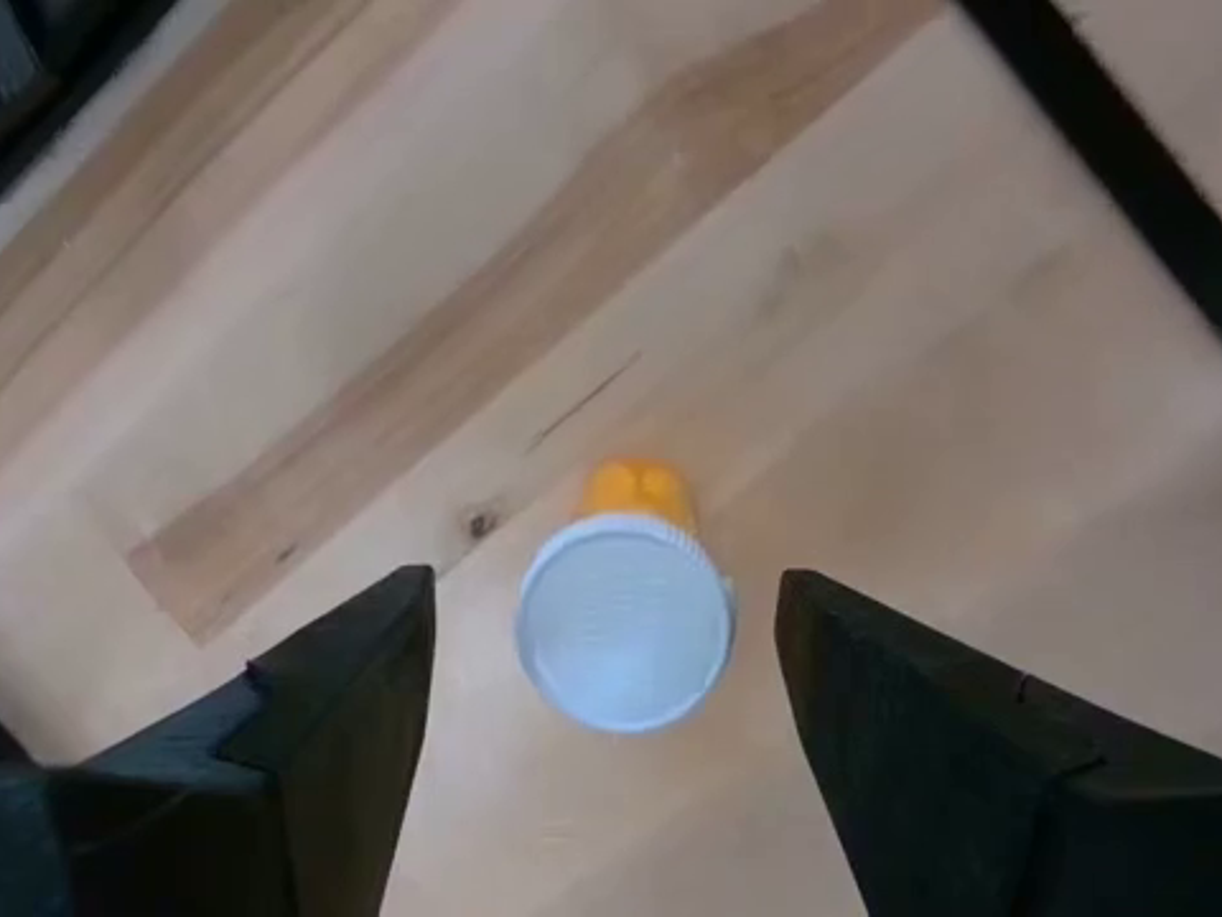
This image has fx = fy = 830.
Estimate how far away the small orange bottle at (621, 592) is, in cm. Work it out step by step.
True size ≈ 2.5 cm
Edges: (546, 541), (726, 665)
Size in pixels = √((726 - 546)² + (665 - 541)²) = 219 px
Distance from the camera = focal length × true size / size in pixels = 830 × 2.5 / 219 = 9.5 cm
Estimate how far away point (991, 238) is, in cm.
13.8
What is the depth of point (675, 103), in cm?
14.1
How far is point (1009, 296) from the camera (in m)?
0.139
